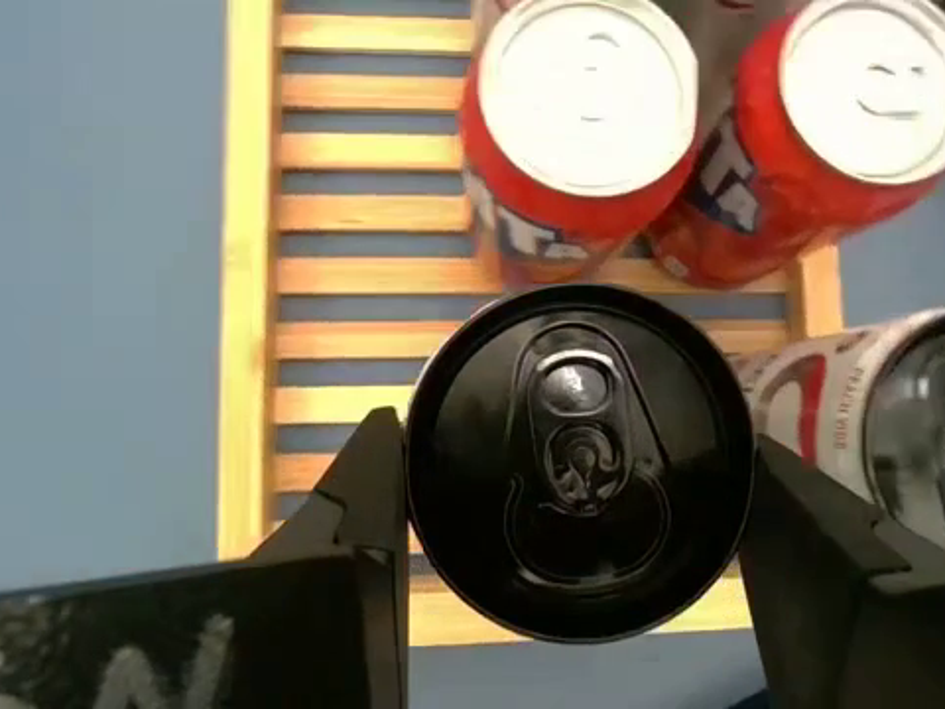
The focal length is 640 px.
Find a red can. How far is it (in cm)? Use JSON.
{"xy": [845, 127], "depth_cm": 16.4}
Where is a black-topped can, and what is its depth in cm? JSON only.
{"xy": [579, 430], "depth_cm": 10.3}
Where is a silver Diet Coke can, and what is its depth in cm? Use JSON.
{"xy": [942, 404], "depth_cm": 13.1}
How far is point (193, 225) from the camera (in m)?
0.277
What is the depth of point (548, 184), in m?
0.156
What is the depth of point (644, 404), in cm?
10.7
